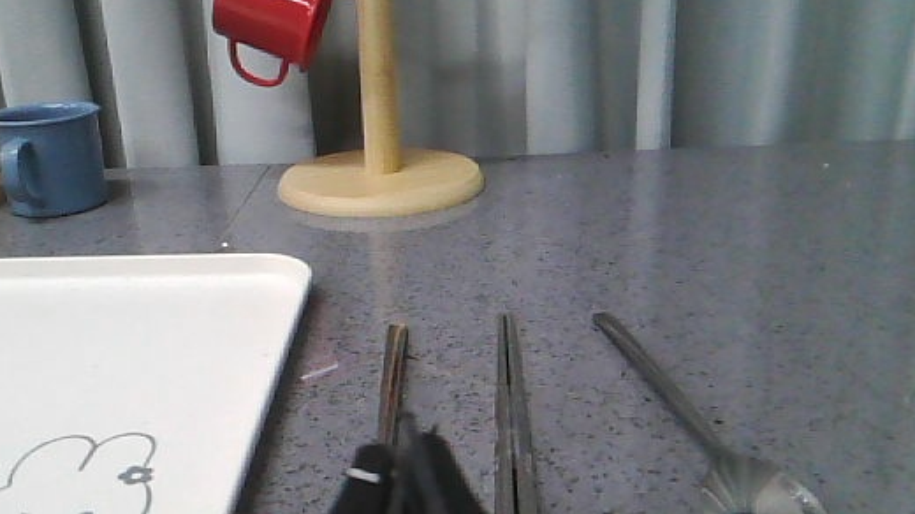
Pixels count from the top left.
Q1. Give the along-axis distance from the fingertip plane to the tray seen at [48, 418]. Tell me briefly.
A1. 19.7 centimeters from the fingertips.

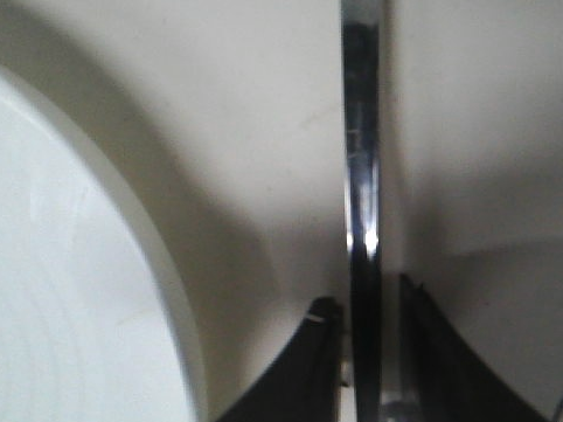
Q2. Give the along-axis distance from the fingertip plane to the plate seen at [98, 382]. Tell me briefly.
A2. 1.8 centimeters from the fingertips.

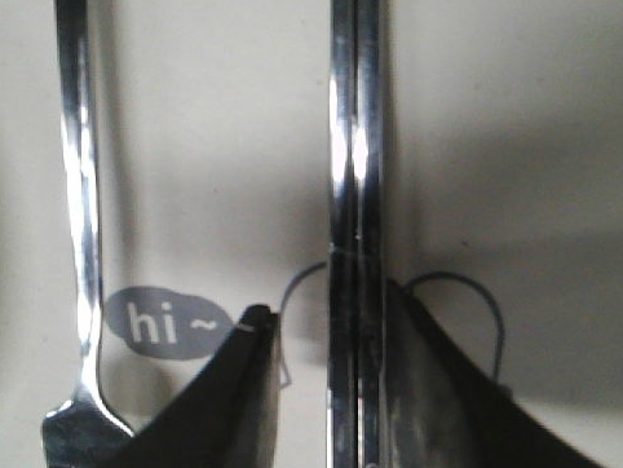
Q3. Give the along-axis distance from the fingertip plane to the fork seen at [84, 432]. Tell me briefly.
A3. 1.4 centimeters from the fingertips.

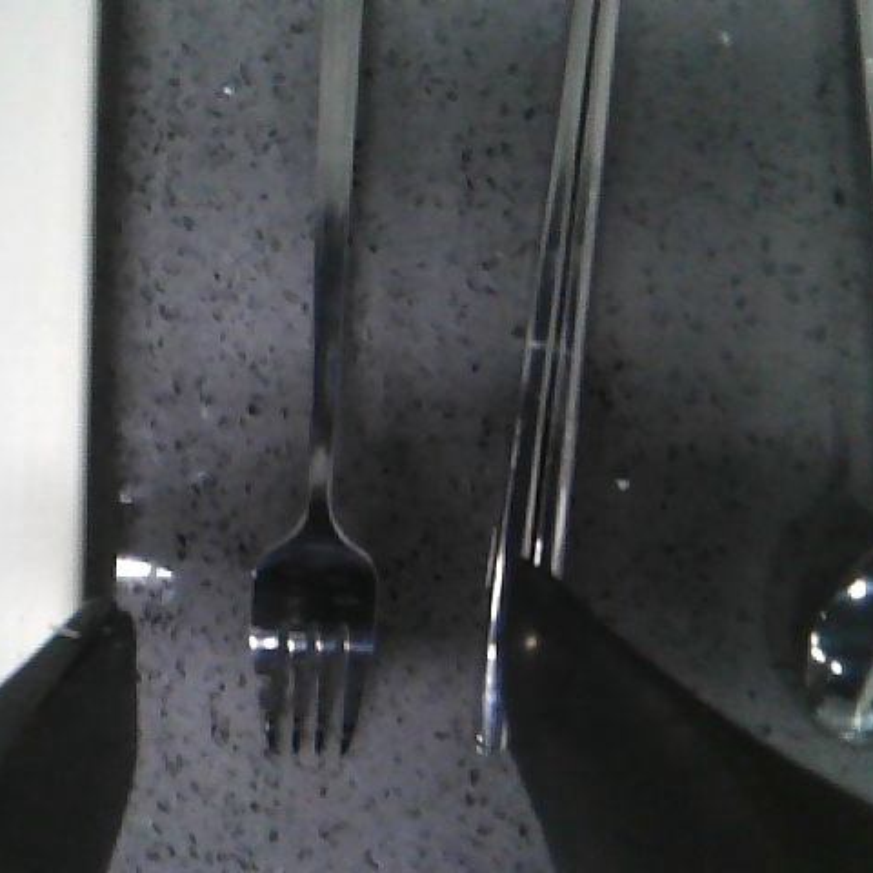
Q4. Give the along-axis distance from the fingertip plane to the fork seen at [311, 610]. Tell me briefly.
A4. 5.2 centimeters from the fingertips.

